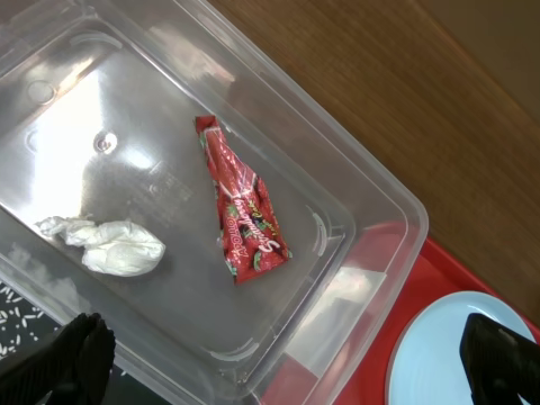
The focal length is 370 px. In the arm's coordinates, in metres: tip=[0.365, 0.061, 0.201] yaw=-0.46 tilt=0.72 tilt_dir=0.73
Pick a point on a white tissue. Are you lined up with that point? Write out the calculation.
White tissue: pixel (123, 249)
Where the gripper would land if lowered straight down: (203, 296)
Gap right in the picture ~ -0.060 m
Gap up in the picture ~ 0.033 m
Picture right, in the arm's axes = (cos(yaw), sin(yaw)) = (cos(-0.46), sin(-0.46)) = (0.896, -0.444)
Picture up, in the arm's axes = (-sin(yaw), cos(yaw)) = (0.444, 0.896)
Move = gap right * picture right + gap up * picture up = -0.060 * (0.896, -0.444) + 0.033 * (0.444, 0.896) = (-0.039, 0.056) m
New position = tip + move = (0.365, 0.061) + (-0.039, 0.056) = (0.326, 0.117) m
Distance to move = sqrt((-0.039)**2 + 0.056**2) = 0.068 m
Lined up (within 0.02 m)? 0.068 >= 0.02, so no
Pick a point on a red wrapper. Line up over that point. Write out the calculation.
Red wrapper: pixel (255, 248)
Where the gripper would land if lowered straight down: (203, 296)
Gap right in the picture ~ 0.038 m
Gap up in the picture ~ 0.039 m
Picture right, in the arm's axes = (cos(yaw), sin(yaw)) = (cos(-0.46), sin(-0.46)) = (0.896, -0.444)
Picture up, in the arm's axes = (-sin(yaw), cos(yaw)) = (0.444, 0.896)
Move = gap right * picture right + gap up * picture up = 0.038 * (0.896, -0.444) + 0.039 * (0.444, 0.896) = (0.051, 0.018) m
New position = tip + move = (0.365, 0.061) + (0.051, 0.018) = (0.416, 0.079) m
Distance to move = sqrt(0.051**2 + 0.018**2) = 0.054 m
Already lined up (within 0.02 m)? 0.054 >= 0.02, so no
